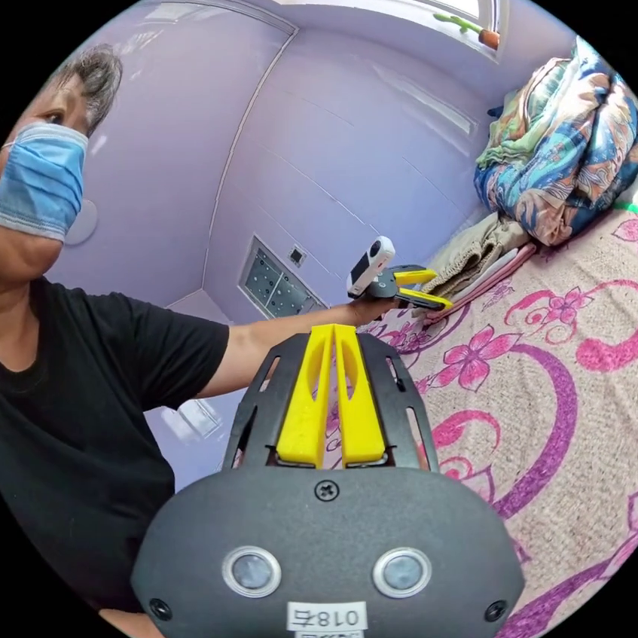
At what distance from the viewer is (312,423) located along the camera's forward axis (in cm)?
6.7

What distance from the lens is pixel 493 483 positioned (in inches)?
3.45

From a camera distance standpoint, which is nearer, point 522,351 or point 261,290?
point 522,351

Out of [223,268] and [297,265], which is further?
[223,268]

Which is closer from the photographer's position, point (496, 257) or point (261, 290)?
point (496, 257)

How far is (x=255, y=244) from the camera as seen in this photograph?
2132 mm

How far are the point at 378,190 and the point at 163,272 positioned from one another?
2.643 m

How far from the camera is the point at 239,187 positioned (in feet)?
6.093

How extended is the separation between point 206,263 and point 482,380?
3.389 meters

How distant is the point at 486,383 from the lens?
172 mm

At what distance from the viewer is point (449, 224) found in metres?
1.105

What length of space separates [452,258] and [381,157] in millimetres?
1178

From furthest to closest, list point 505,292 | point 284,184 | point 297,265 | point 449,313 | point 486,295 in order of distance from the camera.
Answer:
point 297,265, point 284,184, point 449,313, point 486,295, point 505,292

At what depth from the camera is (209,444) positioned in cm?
212.1

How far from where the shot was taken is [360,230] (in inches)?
57.56

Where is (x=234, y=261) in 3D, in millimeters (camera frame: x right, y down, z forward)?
(-1040, -712, 2465)

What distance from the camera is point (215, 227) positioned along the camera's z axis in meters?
2.367

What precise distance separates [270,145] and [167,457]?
3345 mm

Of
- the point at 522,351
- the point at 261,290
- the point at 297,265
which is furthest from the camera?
the point at 261,290

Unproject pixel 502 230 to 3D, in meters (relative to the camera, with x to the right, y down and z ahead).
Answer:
(0.366, -0.185, 0.311)

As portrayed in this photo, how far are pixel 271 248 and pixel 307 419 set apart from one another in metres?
2.155

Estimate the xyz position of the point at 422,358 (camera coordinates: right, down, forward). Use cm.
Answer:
(18.5, 7.0, 34.7)

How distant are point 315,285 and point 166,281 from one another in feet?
7.005
